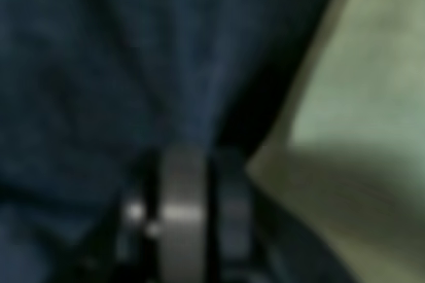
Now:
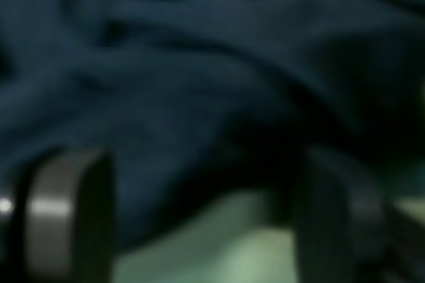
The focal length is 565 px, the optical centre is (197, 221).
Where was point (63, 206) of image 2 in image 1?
moved
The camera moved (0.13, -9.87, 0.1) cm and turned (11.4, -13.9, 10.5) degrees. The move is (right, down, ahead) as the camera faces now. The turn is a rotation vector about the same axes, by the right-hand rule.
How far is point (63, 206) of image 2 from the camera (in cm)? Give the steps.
Same point in image 1: it moved, so can't triangulate
Estimated depth: about 8.2 cm
